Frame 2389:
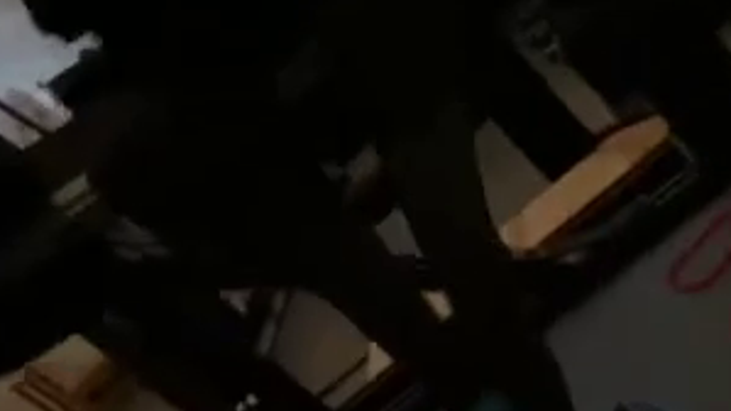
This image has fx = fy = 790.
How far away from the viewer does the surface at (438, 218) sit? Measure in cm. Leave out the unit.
12.8
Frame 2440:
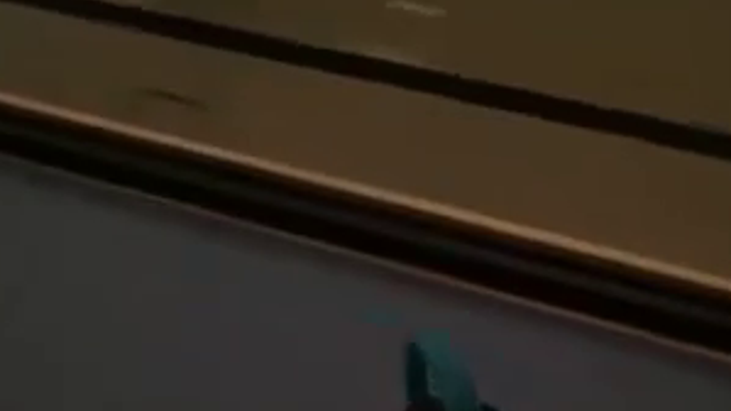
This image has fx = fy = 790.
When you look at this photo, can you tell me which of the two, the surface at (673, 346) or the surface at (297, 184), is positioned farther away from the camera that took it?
surface at (297, 184)
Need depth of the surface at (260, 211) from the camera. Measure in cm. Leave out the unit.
40.4
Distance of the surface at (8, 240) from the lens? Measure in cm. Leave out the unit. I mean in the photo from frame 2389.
15.5
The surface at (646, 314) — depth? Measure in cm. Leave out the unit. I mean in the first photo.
46.3
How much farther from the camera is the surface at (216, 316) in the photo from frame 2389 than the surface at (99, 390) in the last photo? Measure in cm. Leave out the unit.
22.2
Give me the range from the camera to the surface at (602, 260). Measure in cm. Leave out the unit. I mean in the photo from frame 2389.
52.4
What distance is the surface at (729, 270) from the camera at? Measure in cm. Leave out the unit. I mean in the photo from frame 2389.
43.5
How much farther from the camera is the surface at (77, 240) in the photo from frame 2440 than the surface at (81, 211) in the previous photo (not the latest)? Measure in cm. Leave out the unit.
24.5
